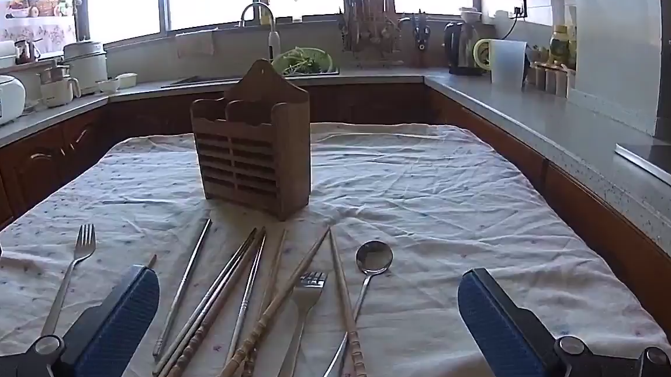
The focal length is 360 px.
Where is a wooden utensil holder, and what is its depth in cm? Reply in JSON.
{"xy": [255, 164], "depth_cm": 42.7}
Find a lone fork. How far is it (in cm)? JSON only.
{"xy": [62, 286], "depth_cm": 29.2}
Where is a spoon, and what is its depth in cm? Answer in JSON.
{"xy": [358, 313], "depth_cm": 27.1}
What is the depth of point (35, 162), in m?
1.05
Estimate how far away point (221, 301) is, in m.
0.29
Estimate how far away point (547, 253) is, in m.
0.30
